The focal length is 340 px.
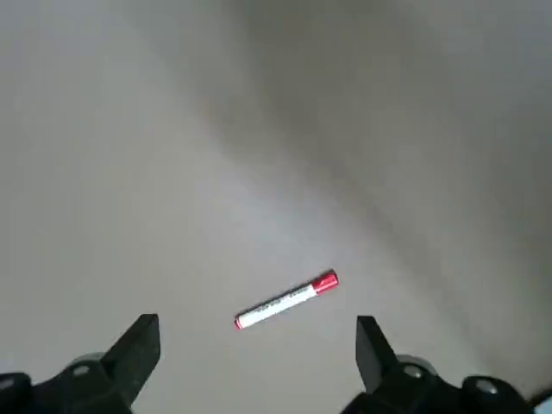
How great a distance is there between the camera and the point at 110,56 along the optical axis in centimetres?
35.2

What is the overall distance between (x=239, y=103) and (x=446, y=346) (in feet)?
1.342

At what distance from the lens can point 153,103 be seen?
36.5 centimetres

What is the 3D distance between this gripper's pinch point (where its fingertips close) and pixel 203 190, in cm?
25.8

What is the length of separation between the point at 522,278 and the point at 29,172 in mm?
611

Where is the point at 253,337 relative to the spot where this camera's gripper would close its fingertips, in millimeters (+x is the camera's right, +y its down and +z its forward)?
(-24, 116, 285)

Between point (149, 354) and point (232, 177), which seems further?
point (232, 177)

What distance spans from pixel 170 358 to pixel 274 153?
308mm

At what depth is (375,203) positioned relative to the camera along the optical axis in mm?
394

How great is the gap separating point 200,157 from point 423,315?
34.3 centimetres

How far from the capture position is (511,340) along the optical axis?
1.451 feet

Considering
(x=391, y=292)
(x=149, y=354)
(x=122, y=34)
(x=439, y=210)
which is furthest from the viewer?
(x=391, y=292)

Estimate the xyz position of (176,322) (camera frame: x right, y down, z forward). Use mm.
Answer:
(-132, 144, 436)

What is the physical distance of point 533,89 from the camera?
0.359 m

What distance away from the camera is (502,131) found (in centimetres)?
37.1

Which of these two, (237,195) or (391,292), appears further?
(391,292)

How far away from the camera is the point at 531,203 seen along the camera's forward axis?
393mm

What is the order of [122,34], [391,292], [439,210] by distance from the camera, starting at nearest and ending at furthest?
[122,34] → [439,210] → [391,292]

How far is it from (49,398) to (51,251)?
15.15 inches

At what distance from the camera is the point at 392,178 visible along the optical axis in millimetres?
386

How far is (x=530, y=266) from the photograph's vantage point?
0.414m

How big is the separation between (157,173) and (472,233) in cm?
38.1

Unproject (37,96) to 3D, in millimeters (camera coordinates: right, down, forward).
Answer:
(-262, -127, 363)

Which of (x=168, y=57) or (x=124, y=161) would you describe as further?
(x=124, y=161)

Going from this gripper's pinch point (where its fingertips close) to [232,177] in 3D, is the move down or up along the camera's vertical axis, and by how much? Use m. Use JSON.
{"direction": "up", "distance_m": 0.090}

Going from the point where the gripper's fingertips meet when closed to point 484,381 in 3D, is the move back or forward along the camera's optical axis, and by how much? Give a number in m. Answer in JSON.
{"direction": "back", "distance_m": 0.066}

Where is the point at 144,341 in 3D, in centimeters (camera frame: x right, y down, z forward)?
(-5.0, 4.9, 12.5)
